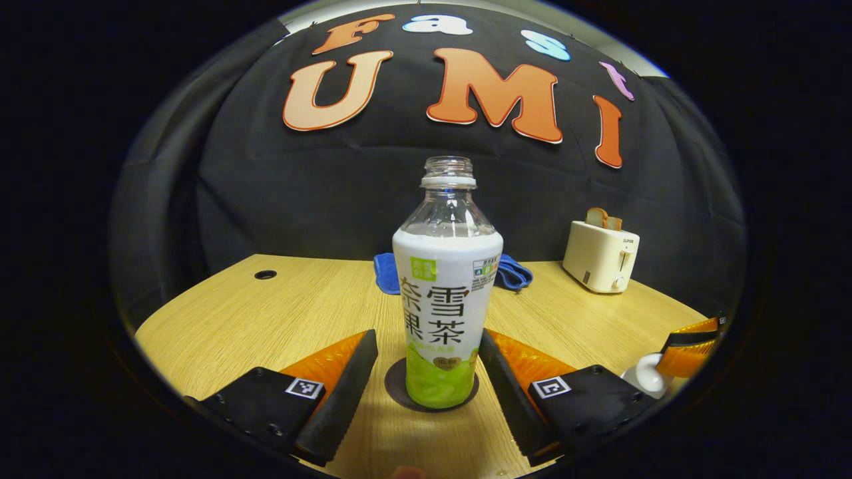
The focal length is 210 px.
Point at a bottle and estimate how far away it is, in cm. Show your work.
Pixel: (446, 313)
Edges: (399, 282), (493, 282)
Apparent size = 493 - 399 = 94 px
True size: about 4.7 cm
Depth = focal length * true size / apparent size = 210 * 4.7 / 94 = 10.5 cm
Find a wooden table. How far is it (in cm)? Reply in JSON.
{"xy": [279, 313], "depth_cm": 25.2}
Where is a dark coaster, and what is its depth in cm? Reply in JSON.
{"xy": [395, 389], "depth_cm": 14.5}
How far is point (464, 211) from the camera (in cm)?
9.8
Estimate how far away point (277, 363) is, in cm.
15.3
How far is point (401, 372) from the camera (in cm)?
16.6
